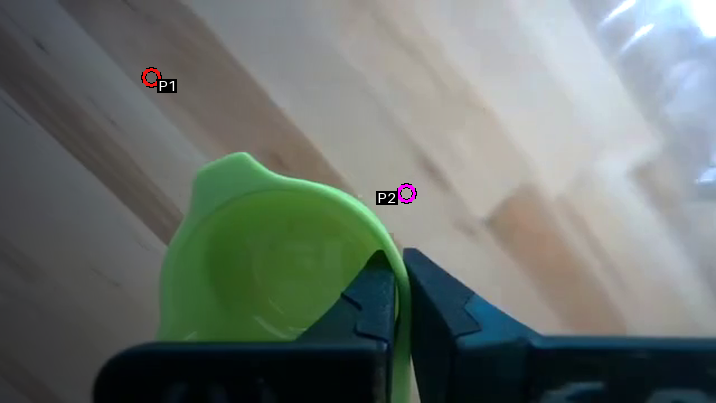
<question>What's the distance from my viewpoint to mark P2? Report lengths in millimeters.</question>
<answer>200</answer>
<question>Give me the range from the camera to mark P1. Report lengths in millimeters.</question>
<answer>173</answer>
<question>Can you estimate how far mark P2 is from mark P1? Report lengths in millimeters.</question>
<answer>140</answer>
